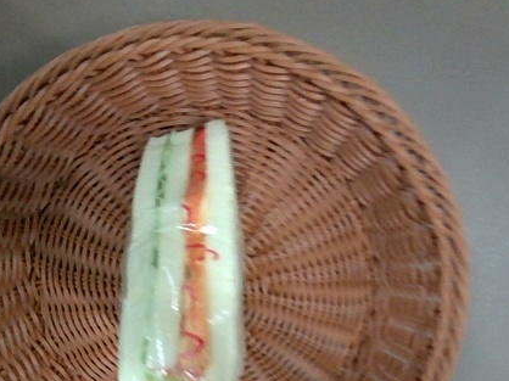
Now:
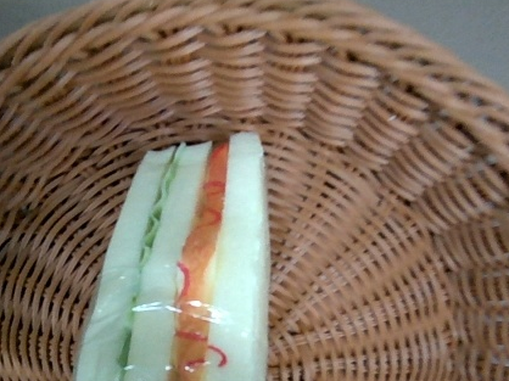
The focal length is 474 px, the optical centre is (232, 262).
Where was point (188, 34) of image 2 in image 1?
[161, 55]
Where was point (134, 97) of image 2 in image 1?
[129, 98]
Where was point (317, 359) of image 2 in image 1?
[270, 274]
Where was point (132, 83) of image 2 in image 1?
[127, 88]
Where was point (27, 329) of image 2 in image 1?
[65, 267]
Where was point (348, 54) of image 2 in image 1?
[266, 61]
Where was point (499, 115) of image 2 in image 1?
[368, 94]
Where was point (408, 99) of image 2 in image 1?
[309, 87]
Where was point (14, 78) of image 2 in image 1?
[51, 91]
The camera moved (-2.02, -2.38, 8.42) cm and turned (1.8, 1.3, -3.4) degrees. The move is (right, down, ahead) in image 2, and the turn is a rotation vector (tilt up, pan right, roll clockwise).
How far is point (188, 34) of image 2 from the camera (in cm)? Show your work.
Match in image 1: (161, 55)
Lens distortion: small
Without the rotation = (161, 55) rotated by (-1.8, -1.3, 3.4) degrees = (163, 68)
Disparity in y = 68 - 34 = 34 px
Pixels from centre = 68 - 262 = -194 px
Depth = (focal length * move down - pixels from centre * move ahead) / disparity = (474 * (-2.38) - (-194) * 8.42) / 34 = (-1128.12 - (-1633.48)) / 34 = 505.36 / 34 = 14.9 cm
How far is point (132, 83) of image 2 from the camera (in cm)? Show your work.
Match in image 1: (127, 88)
Lens distortion: small
Without the rotation = (127, 88) rotated by (-1.8, -1.3, 3.4) degrees = (127, 98)
Disparity in y = 98 - 83 = 15 px
Pixels from centre = 98 - 262 = -164 px
Depth = (focal length * move down - pixels from centre * move ahead) / disparity = (474 * (-2.38) - (-164) * 8.42) / 15 = (-1128.12 - (-1380.88)) / 15 = 252.76 / 15 = 16.9 cm
